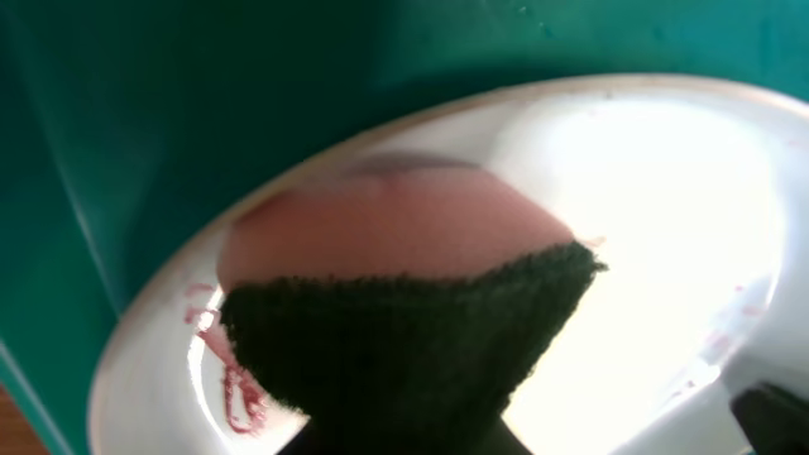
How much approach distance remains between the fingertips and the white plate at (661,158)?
About 0.4 inches

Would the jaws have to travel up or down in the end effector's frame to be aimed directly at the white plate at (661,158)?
Up

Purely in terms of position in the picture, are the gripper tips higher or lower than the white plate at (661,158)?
Lower

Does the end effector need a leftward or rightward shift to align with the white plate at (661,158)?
Right

